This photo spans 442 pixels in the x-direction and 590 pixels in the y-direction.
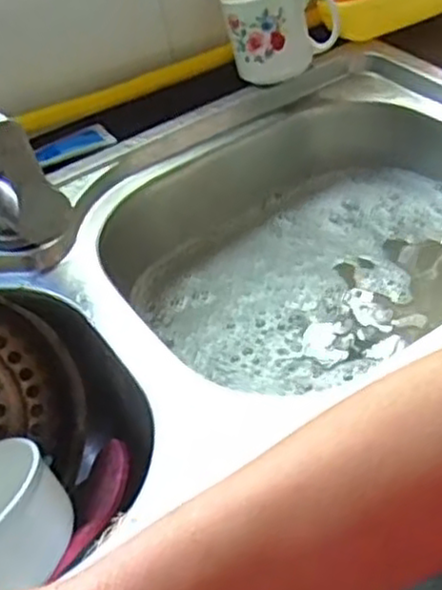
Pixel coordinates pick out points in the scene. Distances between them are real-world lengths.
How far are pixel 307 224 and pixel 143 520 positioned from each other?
1.175 feet

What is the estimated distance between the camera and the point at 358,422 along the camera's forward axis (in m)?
0.252

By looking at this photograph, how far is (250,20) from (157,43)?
0.101 m

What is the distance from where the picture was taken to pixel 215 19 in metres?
0.681

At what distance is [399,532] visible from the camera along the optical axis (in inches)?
9.57

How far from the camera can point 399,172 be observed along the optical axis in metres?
0.700

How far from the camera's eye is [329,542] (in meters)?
0.236

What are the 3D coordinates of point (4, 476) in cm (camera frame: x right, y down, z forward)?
(-14.1, 11.9, 49.1)

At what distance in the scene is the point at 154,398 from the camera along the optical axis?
1.493 ft

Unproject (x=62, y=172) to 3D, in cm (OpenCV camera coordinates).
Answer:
(-13.1, -10.2, 61.7)

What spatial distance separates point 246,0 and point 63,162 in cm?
21.7

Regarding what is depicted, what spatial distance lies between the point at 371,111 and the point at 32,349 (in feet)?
1.241

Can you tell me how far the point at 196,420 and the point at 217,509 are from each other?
0.637 feet

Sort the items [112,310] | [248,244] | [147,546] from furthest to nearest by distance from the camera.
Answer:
1. [248,244]
2. [112,310]
3. [147,546]

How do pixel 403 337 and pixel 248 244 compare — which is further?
pixel 248 244

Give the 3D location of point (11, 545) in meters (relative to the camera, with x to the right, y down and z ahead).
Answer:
(-0.125, 0.152, 0.451)

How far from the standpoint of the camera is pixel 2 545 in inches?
17.54

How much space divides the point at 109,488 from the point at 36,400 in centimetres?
9.2

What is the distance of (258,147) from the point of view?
2.268 ft

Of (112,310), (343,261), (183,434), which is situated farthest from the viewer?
(343,261)

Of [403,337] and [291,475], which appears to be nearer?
[291,475]

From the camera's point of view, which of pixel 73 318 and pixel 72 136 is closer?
pixel 73 318

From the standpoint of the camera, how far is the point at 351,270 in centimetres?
61.3
